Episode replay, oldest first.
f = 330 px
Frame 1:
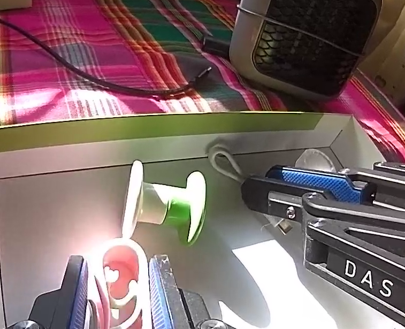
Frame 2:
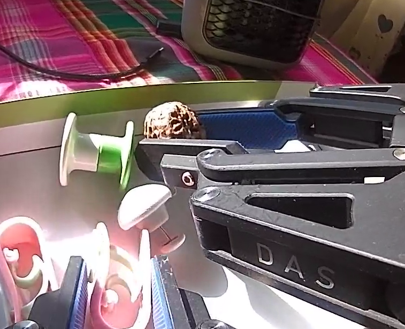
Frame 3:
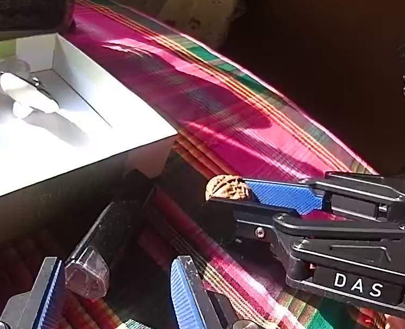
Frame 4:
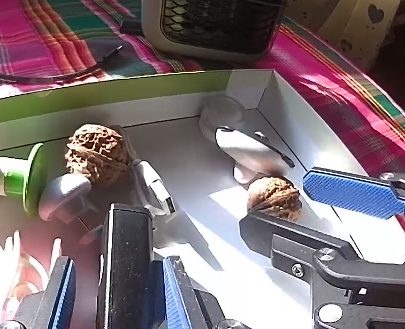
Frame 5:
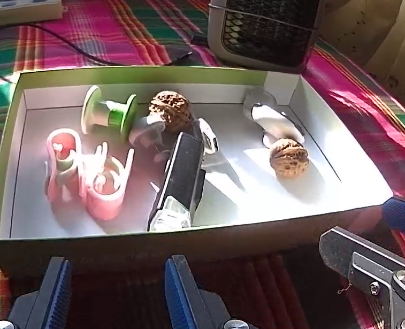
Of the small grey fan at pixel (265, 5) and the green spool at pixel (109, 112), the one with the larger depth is the small grey fan.
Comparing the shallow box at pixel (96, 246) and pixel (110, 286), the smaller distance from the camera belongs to the shallow box at pixel (96, 246).
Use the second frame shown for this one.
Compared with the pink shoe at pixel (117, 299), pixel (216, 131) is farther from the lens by 50 mm.
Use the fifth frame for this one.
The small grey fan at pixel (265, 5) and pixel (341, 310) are 274 mm apart.
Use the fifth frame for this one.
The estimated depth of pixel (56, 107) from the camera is 235 mm.
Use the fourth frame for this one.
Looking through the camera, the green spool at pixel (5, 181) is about 117 mm away.
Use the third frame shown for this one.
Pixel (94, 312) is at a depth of 132 mm.
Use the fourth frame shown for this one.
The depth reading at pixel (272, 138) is 223 mm.
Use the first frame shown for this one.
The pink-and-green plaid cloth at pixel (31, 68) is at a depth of 202 mm.
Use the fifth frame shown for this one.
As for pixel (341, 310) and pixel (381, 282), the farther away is pixel (341, 310).
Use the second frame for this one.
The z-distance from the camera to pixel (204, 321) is 82 mm.
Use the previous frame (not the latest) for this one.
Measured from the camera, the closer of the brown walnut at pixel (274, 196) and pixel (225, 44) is the brown walnut at pixel (274, 196).
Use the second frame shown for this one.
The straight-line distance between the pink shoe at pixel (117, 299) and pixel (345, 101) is 119 mm.
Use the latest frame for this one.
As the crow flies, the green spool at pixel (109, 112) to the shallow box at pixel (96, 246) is 106 mm.
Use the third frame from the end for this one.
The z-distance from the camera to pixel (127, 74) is 300 mm.
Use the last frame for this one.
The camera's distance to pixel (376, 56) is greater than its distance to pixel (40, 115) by 521 mm.
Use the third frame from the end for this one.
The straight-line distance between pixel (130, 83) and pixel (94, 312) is 210 mm.
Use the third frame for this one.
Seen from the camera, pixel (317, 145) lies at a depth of 343 mm.
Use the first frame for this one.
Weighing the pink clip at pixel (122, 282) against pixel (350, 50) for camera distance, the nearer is the pink clip at pixel (122, 282).
